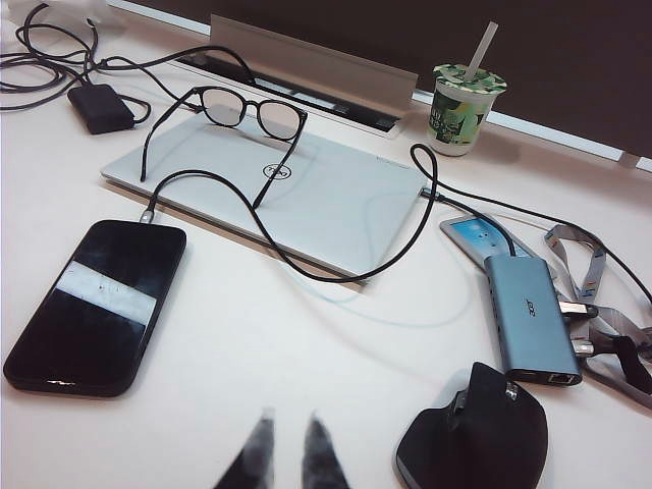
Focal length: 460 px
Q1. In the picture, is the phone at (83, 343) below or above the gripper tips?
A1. above

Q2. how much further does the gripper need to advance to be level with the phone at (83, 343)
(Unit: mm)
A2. 168 mm

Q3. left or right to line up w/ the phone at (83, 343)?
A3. left

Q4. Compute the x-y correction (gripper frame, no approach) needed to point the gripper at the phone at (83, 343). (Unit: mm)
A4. 163 mm to the left, 141 mm down

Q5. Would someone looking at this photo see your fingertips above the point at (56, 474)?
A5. yes

